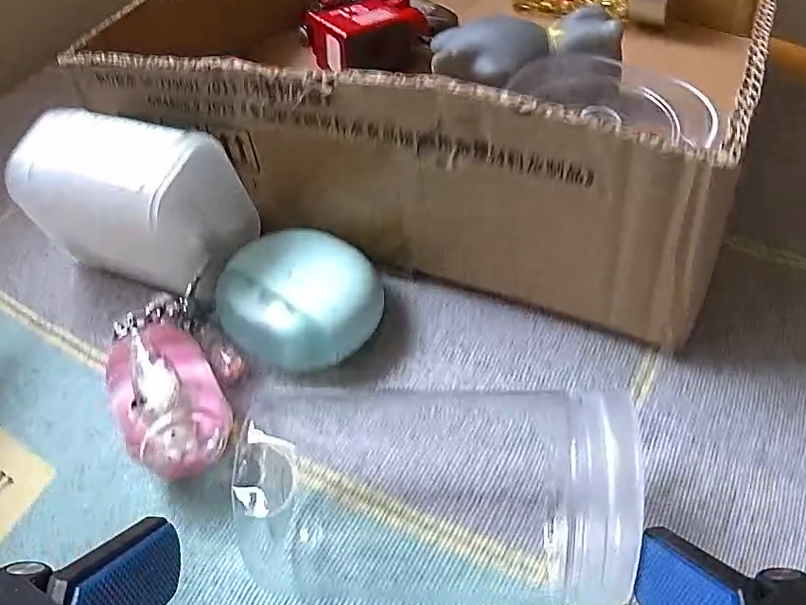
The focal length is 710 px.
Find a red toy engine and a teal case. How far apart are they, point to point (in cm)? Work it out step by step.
Red toy engine: at (356, 29), depth ≈ 27.7 cm
Teal case: at (298, 299), depth ≈ 22.2 cm
Difference in the image plane ≈ 12.3 cm
Depth difference = 27.7 − 22.2 = 5.5 cm
Total distance = √(difference in the image plane² + depth difference²) = √(12.3² + 5.5²) = 13.5 cm
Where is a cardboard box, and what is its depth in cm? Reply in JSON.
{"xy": [481, 187], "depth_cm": 20.1}
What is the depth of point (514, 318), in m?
0.235
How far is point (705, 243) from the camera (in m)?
0.177
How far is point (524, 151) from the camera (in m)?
0.183
